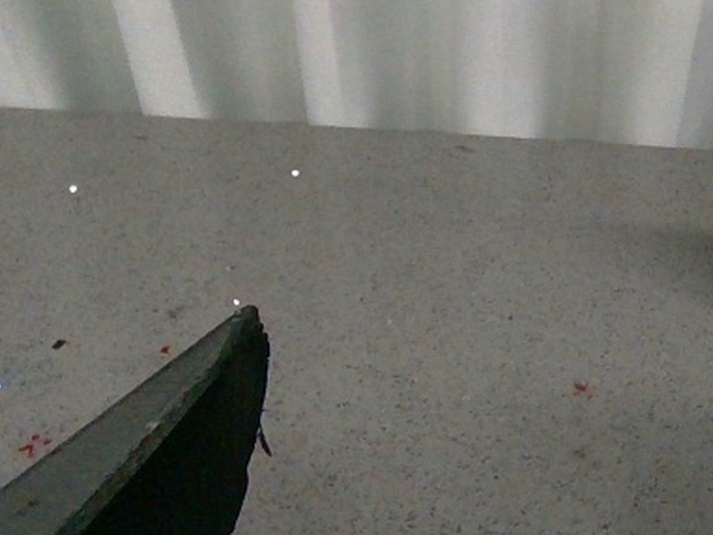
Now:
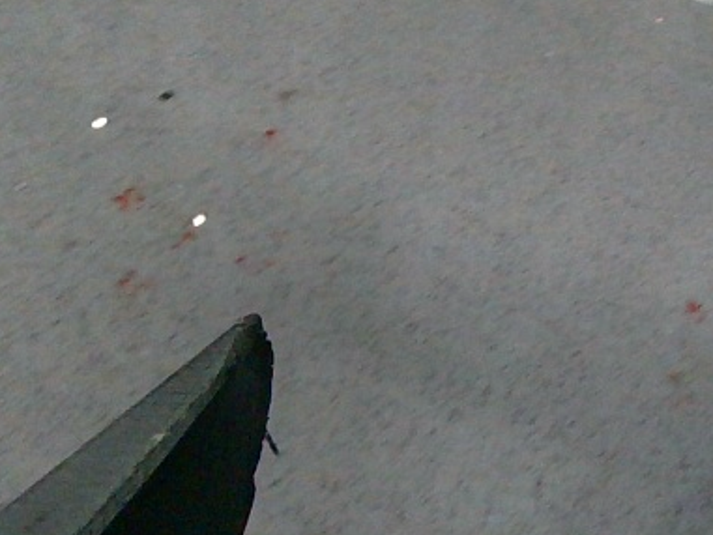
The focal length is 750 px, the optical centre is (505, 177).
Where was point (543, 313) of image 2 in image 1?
[448, 432]
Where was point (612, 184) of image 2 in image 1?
[487, 306]
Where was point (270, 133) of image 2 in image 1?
[165, 349]
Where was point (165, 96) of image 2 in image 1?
[58, 344]
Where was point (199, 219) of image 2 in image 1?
hidden
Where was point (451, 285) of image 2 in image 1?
[360, 432]
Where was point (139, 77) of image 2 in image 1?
[30, 334]
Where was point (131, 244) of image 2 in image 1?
hidden
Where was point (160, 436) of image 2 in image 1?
on the gripper
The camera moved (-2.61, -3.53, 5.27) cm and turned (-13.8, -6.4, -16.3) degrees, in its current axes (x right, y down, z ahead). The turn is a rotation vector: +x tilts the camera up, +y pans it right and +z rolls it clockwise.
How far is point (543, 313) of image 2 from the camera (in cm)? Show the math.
Match in image 1: (448, 432)
Lens distortion: small
With the camera's turn undone = (448, 432) rotated by (13.8, 6.4, 16.3) degrees = (491, 231)
Disparity in y = 231 - 313 = -82 px
Pixels from centre = 231 - 177 = 54 px
Depth = (focal length * move down - pixels from centre * move ahead) / disparity = (750 * (-3.53) - 54 * 5.27) / (-82) = (-2647.5 - 284.58) / (-82) = -2932.08 / (-82) = 35.8 cm
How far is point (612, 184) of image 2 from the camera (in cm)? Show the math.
Match in image 1: (487, 306)
Lens distortion: small
With the camera's turn undone = (487, 306) rotated by (13.8, 6.4, 16.3) degrees = (560, 128)
Disparity in y = 128 - 184 = -56 px
Pixels from centre = 128 - 177 = -49 px
Depth = (focal length * move down - pixels from centre * move ahead) / disparity = (750 * (-3.53) - (-49) * 5.27) / (-56) = (-2647.5 - (-258.23)) / (-56) = -2389.27 / (-56) = 42.7 cm
